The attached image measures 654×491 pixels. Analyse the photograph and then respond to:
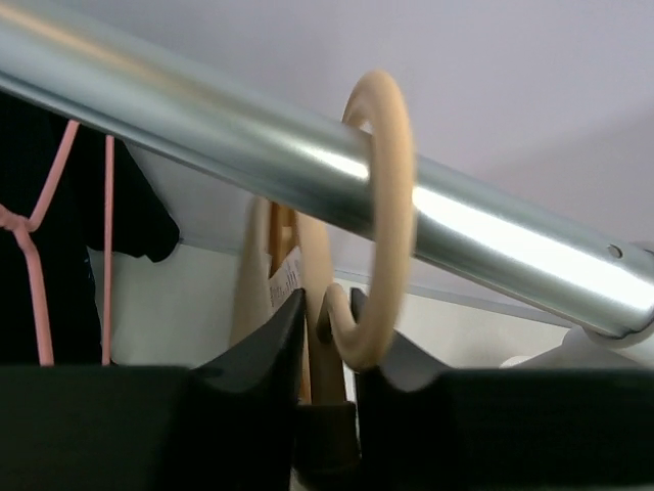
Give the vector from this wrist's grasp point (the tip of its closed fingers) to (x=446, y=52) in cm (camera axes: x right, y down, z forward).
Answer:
(10.5, -18.4, 18.5)

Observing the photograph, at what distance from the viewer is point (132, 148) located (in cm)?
45.8

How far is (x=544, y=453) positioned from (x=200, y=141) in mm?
86

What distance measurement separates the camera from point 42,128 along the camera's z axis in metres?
0.302

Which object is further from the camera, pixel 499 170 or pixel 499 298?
pixel 499 298

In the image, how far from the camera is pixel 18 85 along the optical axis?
88 mm

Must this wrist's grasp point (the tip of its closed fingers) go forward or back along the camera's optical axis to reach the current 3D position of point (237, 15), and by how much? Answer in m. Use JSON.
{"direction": "forward", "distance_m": 0.173}

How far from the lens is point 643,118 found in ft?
1.213

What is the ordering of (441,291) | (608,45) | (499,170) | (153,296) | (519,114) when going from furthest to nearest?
(441,291) → (153,296) → (499,170) → (519,114) → (608,45)

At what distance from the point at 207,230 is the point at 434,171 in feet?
1.762

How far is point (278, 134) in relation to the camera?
92 millimetres

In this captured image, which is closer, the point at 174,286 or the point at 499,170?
the point at 499,170

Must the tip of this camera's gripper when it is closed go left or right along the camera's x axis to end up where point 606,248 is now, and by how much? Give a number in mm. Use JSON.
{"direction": "right", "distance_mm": 77}

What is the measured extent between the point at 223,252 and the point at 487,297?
46.9 cm

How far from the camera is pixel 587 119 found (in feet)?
1.232

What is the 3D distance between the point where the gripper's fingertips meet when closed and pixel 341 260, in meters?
0.483

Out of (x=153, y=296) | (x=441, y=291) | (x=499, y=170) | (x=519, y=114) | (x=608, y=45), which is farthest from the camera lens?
(x=441, y=291)

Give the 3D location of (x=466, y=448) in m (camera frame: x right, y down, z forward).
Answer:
(0.011, 0.015, 0.029)

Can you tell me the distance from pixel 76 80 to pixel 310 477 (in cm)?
10.8

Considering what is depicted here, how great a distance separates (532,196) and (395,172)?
1.494 ft

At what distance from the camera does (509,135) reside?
0.399 metres

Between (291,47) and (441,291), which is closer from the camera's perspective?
(291,47)

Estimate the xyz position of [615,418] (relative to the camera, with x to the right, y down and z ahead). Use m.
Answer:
(0.023, 0.014, 0.030)

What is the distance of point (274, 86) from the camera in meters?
0.376

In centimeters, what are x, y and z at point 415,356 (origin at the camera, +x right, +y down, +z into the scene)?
(1.9, 2.3, 8.3)

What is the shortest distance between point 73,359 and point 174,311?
0.183 m

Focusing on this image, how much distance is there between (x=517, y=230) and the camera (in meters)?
0.099
